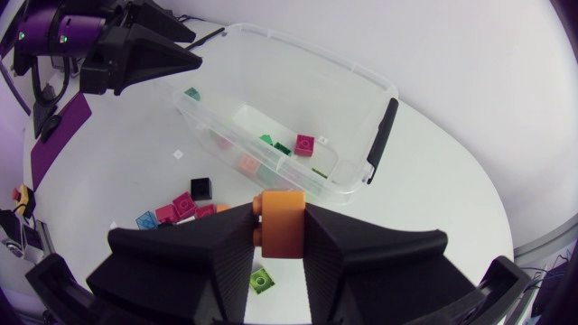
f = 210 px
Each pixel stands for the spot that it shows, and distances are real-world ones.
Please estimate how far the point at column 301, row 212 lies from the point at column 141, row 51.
15.7 centimeters

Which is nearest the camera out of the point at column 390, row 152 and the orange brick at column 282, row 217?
the orange brick at column 282, row 217

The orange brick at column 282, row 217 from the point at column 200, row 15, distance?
92.5 centimeters

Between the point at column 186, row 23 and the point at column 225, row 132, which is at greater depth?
the point at column 186, row 23

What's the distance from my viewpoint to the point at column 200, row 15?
68.9 centimeters

